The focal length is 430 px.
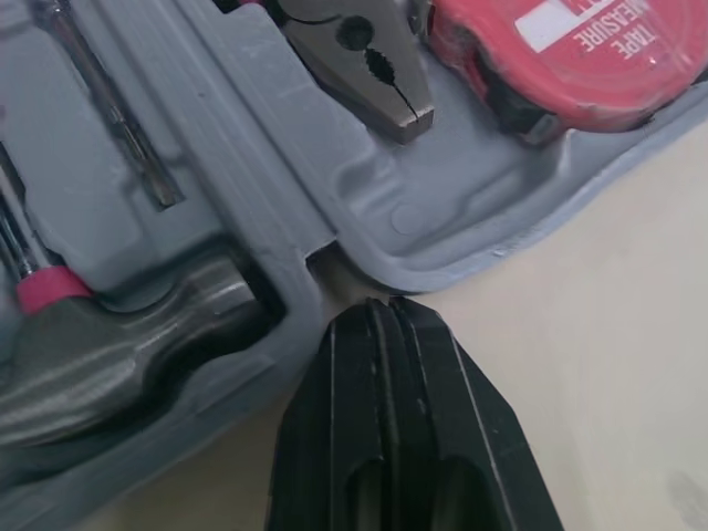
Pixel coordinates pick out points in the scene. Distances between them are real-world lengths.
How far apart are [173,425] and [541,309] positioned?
0.08 meters

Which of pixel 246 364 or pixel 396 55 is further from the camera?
pixel 396 55

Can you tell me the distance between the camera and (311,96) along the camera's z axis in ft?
0.33

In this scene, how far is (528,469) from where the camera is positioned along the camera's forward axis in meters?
0.06

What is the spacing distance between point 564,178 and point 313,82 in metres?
0.06

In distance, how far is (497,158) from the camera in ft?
0.34

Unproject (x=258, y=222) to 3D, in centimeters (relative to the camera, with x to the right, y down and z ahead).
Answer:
(-2.0, -0.9, 8.7)

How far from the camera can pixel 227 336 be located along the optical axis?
8.4 cm

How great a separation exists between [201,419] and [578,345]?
82 mm

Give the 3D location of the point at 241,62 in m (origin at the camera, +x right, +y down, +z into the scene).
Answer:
(-0.027, -0.048, 0.101)

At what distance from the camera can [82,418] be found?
77 mm

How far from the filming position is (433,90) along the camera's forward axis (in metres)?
0.11

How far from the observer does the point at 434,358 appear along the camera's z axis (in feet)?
0.24

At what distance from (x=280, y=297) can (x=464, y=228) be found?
4.1 cm

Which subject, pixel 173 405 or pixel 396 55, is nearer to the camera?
pixel 173 405

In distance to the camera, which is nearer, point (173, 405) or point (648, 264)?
point (173, 405)

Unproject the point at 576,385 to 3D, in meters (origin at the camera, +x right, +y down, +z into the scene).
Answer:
(0.049, 0.026, 0.097)

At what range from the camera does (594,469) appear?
92 millimetres

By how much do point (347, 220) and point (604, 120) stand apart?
5.9cm

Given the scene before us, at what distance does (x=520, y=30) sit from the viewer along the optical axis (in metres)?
0.10

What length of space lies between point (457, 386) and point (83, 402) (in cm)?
6.6
